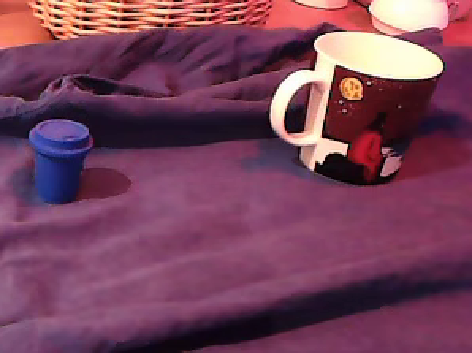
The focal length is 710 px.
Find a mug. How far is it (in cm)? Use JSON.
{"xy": [369, 79], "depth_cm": 37.8}
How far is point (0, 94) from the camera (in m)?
0.421
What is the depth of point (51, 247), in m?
0.333
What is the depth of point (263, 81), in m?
0.463
